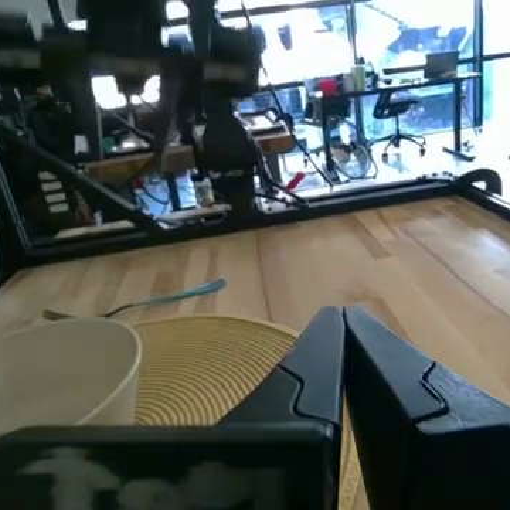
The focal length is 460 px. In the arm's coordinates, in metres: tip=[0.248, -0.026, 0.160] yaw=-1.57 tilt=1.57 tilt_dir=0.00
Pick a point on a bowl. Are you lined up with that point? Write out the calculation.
Bowl: pixel (51, 376)
Spot straight below the gripper: below the image
Error right in the image ≈ -0.240 m
Error up in the image ≈ 0.210 m
Image right, in the arm's axes = (cos(yaw), sin(yaw)) = (cos(-1.57), sin(-1.57)) = (0.001, -1.000)
Image up, in the arm's axes = (-sin(yaw), cos(yaw)) = (1.000, 0.001)
Move = error right × image right + error up × image up = -0.240 × (0.001, -1.000) + 0.210 × (1.000, 0.001) = (0.210, 0.240) m
Target = tip + move = (0.248, -0.026) + (0.210, 0.240) = (0.458, 0.214) m
Distance to move = √(0.210² + 0.240²) = 0.319 m
Lined up (within 0.02 m)? 0.319 ≥ 0.02, so no
